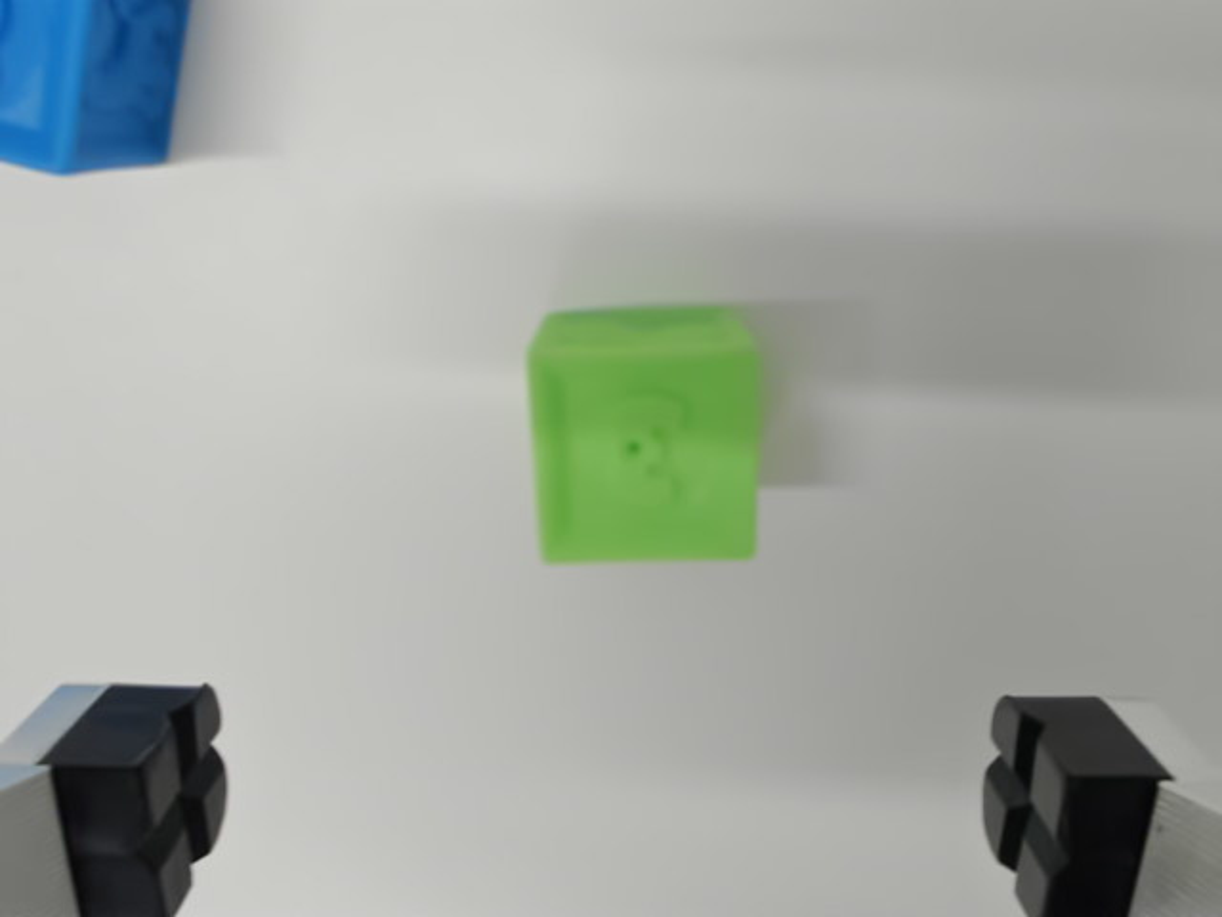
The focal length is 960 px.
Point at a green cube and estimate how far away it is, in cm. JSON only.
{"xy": [642, 392], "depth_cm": 22.5}
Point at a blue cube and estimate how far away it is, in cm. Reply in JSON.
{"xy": [86, 65], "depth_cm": 21.0}
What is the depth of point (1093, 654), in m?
0.30
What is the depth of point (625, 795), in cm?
31.6
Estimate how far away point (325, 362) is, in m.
0.28
